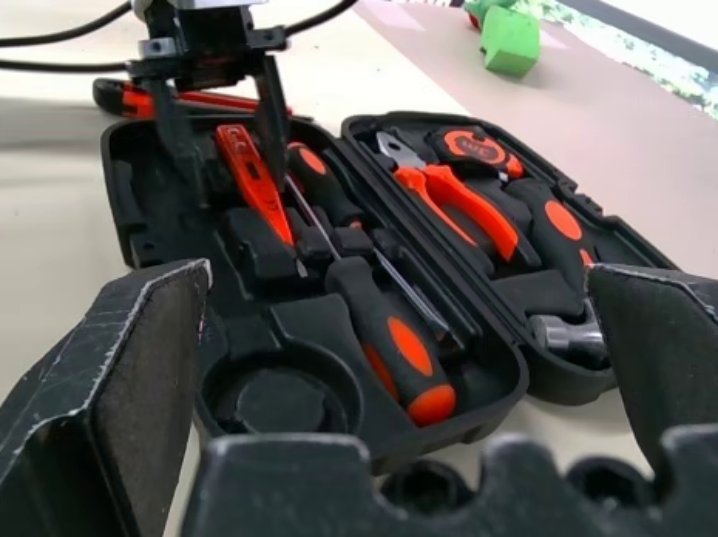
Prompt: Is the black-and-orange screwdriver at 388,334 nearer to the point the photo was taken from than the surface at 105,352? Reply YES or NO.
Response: NO

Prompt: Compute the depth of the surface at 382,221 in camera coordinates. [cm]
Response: 33.6 cm

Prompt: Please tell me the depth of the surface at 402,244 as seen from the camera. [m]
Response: 0.323 m

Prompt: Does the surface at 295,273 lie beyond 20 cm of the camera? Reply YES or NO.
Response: YES

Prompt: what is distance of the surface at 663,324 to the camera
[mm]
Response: 80 mm

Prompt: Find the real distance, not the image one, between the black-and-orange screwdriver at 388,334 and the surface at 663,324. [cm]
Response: 19.2 cm

